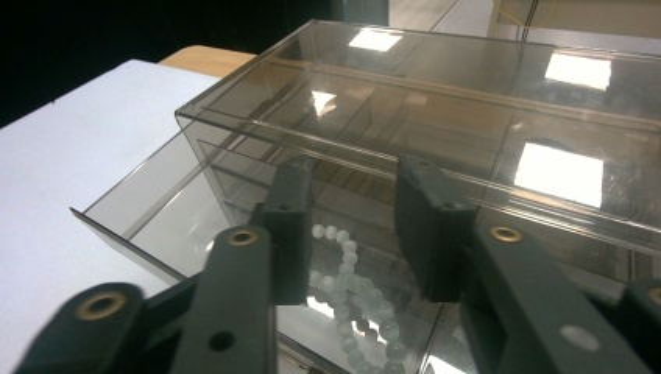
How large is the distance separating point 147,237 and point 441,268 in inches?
5.92

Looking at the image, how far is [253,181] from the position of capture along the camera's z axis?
18.1cm

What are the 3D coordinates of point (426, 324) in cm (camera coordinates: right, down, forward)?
(5.4, 7.7, 18.8)

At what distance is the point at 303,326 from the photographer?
19.5 cm

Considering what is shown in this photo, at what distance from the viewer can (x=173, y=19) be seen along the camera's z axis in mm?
1104

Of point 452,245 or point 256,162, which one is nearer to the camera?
point 452,245

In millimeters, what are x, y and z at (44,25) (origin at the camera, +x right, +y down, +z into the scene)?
(-667, -377, 788)

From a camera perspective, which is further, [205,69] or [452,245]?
[205,69]

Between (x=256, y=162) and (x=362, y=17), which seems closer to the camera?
(x=256, y=162)

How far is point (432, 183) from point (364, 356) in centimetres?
12.8

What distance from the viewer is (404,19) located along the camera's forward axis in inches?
90.15

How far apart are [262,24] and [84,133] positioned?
1.269 m

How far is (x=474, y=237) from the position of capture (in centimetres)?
7.4

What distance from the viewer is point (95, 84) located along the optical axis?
0.452 meters

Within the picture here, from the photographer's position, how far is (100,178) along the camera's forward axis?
309mm

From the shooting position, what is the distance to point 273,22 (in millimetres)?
1438

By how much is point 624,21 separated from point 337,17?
0.966m
